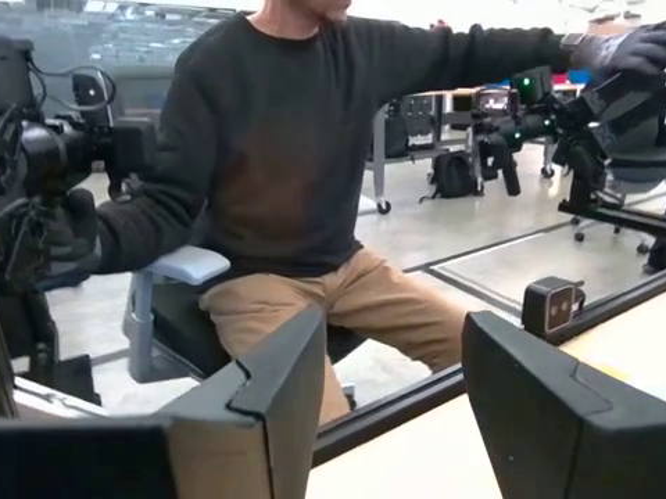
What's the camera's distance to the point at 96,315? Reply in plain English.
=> Measured from the camera, the point at 96,315 is 225.3 cm away.
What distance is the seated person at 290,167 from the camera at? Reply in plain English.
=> The camera is separated from the seated person at 290,167 by 76.9 cm.
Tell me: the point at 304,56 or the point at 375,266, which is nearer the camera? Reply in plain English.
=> Measured from the camera, the closer of the point at 304,56 and the point at 375,266 is the point at 304,56.
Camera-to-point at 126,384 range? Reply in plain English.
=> The image puts the point at 126,384 at a depth of 166.0 cm.
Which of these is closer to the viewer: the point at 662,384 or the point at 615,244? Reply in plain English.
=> Depth-wise, of the point at 662,384 and the point at 615,244, the nearer is the point at 662,384.
